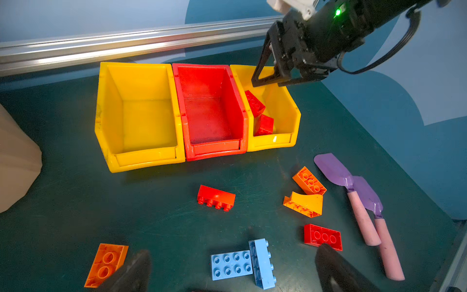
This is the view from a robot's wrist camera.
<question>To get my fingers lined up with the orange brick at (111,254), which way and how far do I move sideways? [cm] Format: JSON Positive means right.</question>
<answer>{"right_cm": -16.5}</answer>
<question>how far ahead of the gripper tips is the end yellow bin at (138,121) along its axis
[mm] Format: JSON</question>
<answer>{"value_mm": 275}</answer>
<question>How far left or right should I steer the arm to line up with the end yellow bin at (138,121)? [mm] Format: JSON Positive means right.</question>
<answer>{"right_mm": -182}</answer>
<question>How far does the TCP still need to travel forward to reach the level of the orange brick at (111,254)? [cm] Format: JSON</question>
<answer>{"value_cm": 9.1}</answer>
